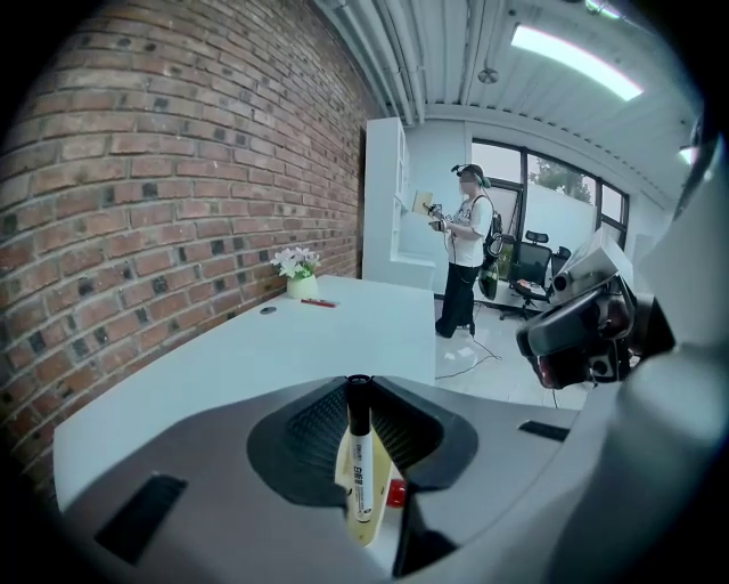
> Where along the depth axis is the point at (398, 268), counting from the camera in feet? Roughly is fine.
4 ft
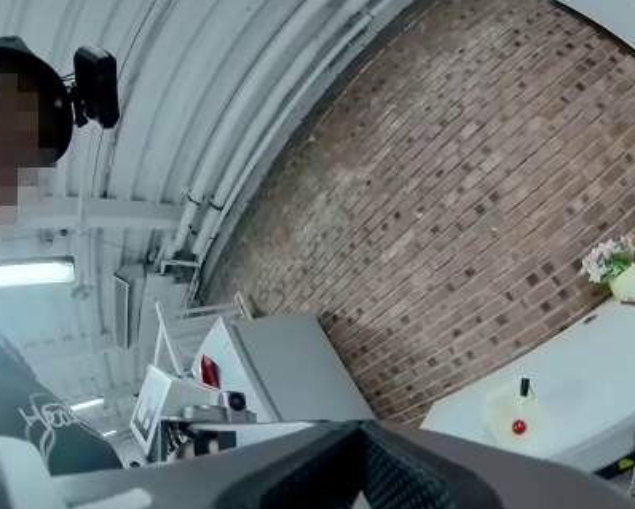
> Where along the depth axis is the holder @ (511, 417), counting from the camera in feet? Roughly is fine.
1 ft
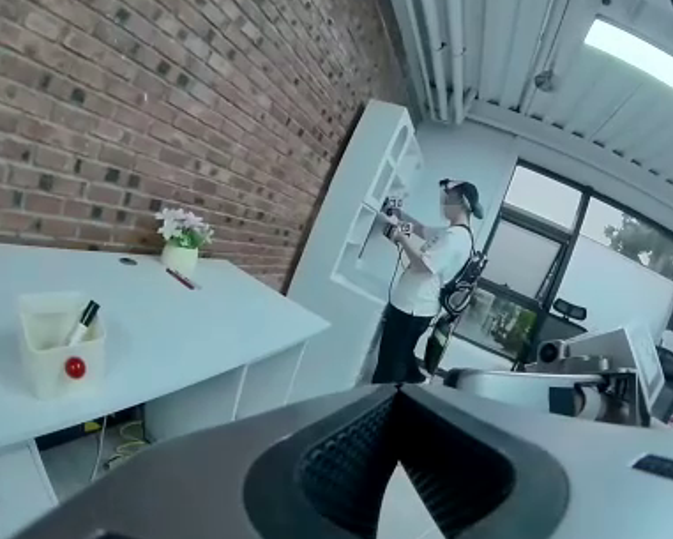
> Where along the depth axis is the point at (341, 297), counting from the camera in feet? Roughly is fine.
5 ft
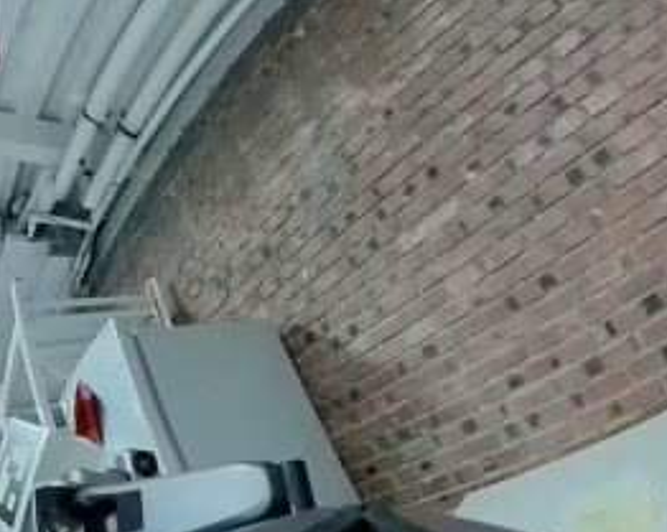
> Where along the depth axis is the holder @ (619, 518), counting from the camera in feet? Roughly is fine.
1 ft
